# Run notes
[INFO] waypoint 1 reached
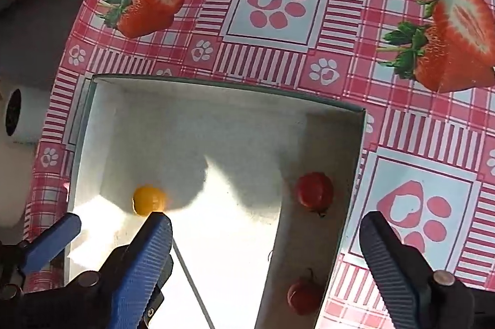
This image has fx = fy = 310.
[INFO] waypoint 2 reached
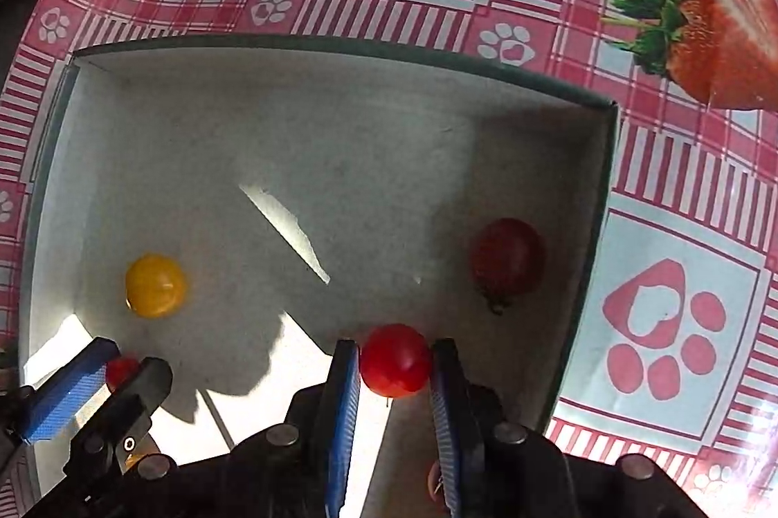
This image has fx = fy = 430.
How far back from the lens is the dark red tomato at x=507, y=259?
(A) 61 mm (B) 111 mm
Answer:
B
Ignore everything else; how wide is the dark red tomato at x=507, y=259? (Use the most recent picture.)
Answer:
23 mm.
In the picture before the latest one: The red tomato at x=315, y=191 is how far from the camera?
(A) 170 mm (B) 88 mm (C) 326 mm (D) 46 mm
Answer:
A
